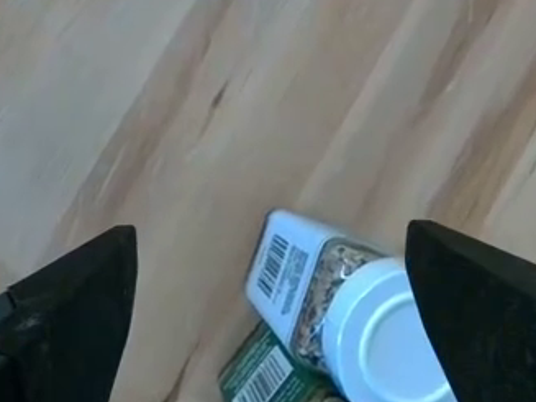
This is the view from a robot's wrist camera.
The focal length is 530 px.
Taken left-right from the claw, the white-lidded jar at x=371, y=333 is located 31 mm to the right.
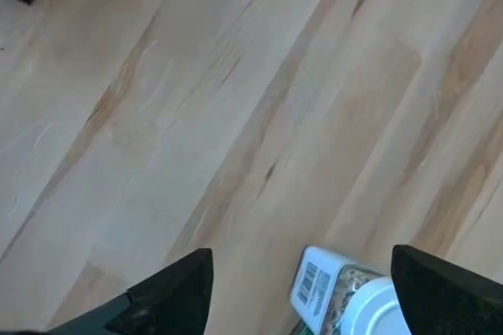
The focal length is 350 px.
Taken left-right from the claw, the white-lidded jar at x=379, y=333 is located 36 mm to the right.
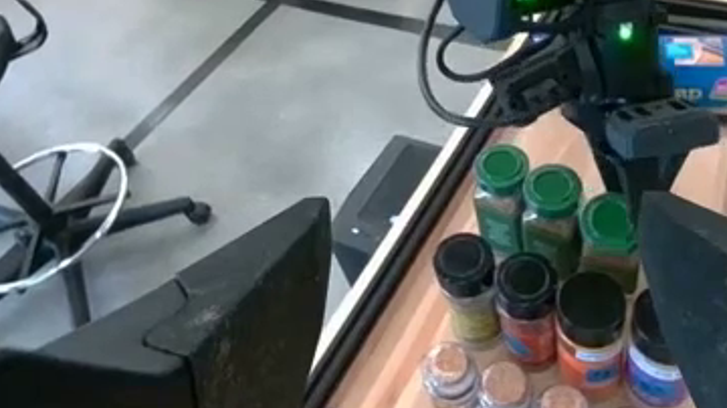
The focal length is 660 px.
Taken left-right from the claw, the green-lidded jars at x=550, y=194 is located 86 mm to the right.
